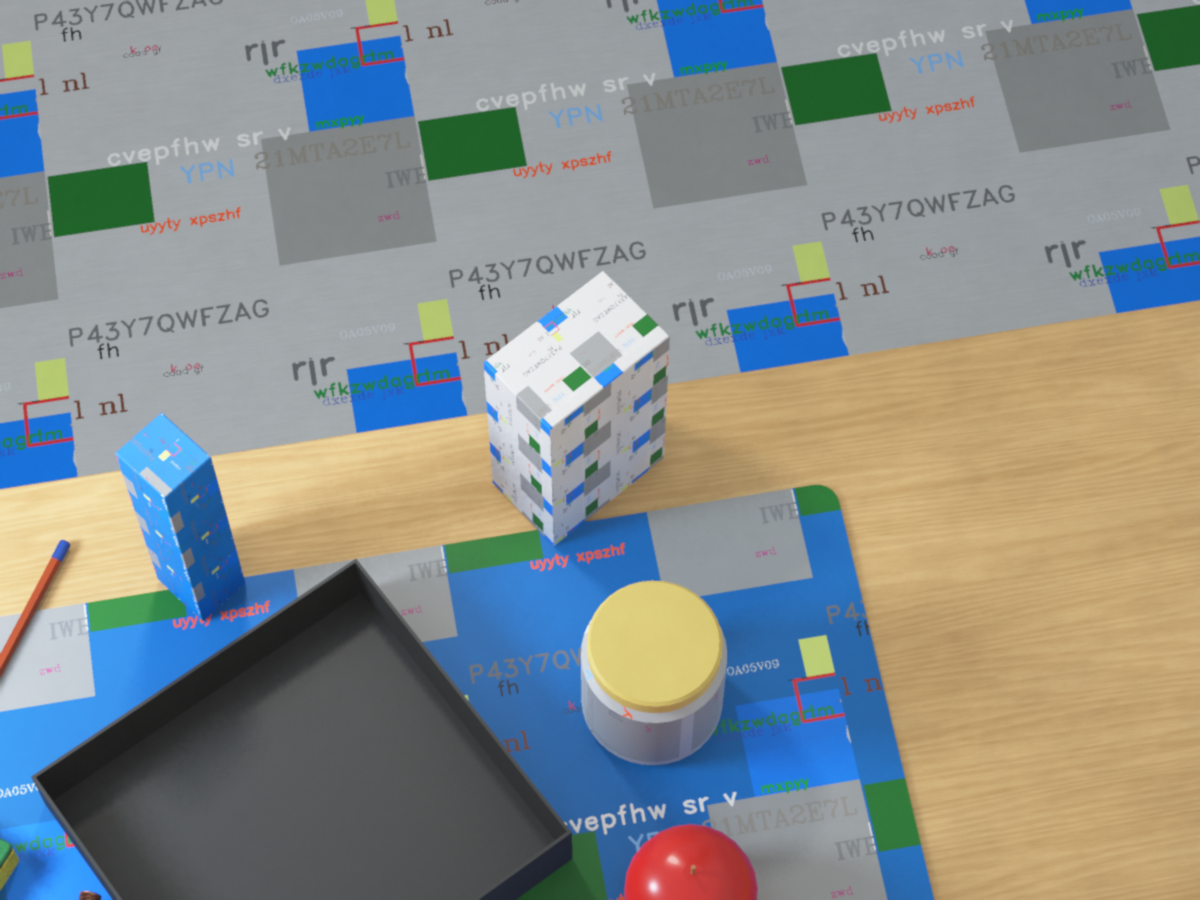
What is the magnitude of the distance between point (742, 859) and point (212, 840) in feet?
1.077

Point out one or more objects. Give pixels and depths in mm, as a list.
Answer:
- bin (308, 773): 1788 mm
- jar (653, 673): 1714 mm

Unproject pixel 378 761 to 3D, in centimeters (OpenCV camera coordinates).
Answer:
(-13.8, 19.4, 179.1)

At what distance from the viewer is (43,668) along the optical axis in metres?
1.822

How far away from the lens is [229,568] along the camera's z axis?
1.812 meters

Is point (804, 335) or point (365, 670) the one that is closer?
point (365, 670)

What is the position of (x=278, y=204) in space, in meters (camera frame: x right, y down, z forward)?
(-0.323, -0.247, 2.893)

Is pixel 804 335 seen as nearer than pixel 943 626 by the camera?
No

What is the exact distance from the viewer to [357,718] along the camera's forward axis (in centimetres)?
180.4

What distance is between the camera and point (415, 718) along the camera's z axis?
1804mm

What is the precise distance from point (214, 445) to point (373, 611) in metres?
0.970

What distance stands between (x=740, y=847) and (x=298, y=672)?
11.78 inches

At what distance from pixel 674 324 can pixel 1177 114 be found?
1.875 ft

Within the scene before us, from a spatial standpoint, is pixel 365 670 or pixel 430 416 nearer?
pixel 365 670

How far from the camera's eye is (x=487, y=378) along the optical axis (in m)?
1.744

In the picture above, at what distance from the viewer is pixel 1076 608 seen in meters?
1.844

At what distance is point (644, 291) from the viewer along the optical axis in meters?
2.849

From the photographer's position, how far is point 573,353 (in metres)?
1.732
